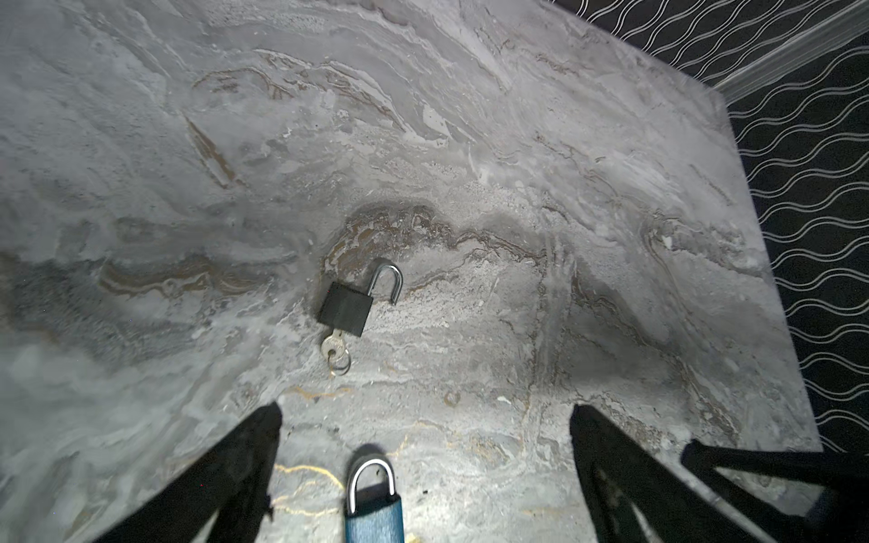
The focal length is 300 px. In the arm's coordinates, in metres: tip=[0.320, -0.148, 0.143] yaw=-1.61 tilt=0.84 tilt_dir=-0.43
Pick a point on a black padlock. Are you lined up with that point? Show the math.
Black padlock: pixel (345, 308)
Going straight down, the gripper lands at: (348, 386)
Gap right in the picture ≈ -0.007 m
Gap up in the picture ≈ 0.049 m
Picture right, in the arm's axes = (cos(yaw), sin(yaw)) = (cos(-1.61), sin(-1.61)) = (-0.039, -0.999)
Picture up, in the arm's axes = (-sin(yaw), cos(yaw)) = (0.999, -0.039)
Move = gap right * picture right + gap up * picture up = -0.007 * (-0.039, -0.999) + 0.049 * (0.999, -0.039) = (0.049, 0.005) m
New position = tip + move = (0.320, -0.148) + (0.049, 0.005) = (0.369, -0.143) m
Distance to move = sqrt(0.049^2 + 0.005^2) = 0.049 m
Lined up (within 0.02 m)? 0.049 >= 0.02, so no
